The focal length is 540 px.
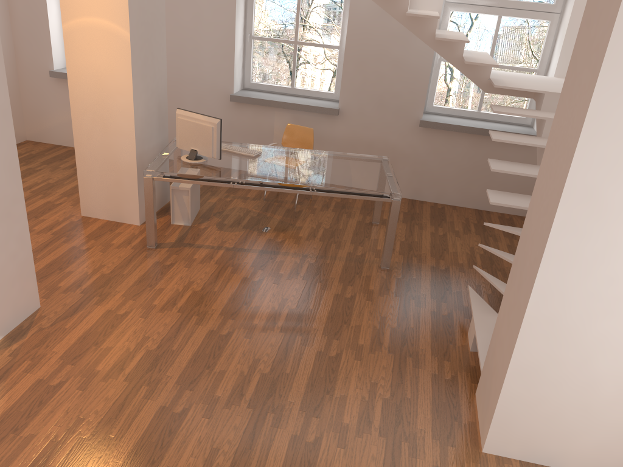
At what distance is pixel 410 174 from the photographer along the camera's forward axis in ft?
21.6

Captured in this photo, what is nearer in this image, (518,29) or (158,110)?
(158,110)

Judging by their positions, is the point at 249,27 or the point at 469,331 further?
the point at 249,27

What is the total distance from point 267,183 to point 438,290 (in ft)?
5.79

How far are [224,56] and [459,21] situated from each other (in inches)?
138

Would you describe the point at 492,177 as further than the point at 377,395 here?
Yes

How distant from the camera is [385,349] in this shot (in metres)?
3.89

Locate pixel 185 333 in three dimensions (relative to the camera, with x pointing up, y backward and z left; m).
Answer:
(-0.71, -3.85, 0.90)

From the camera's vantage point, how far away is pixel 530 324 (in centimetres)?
271

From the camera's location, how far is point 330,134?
6.57 meters

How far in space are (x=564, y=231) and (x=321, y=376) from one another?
1.81 m

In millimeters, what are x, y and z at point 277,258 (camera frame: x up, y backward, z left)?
(-233, -4985, 312)

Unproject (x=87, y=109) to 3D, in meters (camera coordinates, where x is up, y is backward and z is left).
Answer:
(1.14, -4.95, 2.06)

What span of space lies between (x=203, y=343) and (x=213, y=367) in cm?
26

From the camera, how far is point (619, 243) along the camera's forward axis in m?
2.46

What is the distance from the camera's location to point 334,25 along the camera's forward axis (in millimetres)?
8035

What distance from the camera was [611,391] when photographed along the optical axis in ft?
9.11

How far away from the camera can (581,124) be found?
2304mm

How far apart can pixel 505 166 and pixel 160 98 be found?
332 cm

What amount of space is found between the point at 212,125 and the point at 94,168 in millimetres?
1304

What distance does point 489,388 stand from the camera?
3184mm

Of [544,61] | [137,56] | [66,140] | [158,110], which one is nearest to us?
[137,56]

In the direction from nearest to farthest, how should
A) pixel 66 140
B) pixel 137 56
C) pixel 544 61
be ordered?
pixel 137 56, pixel 544 61, pixel 66 140
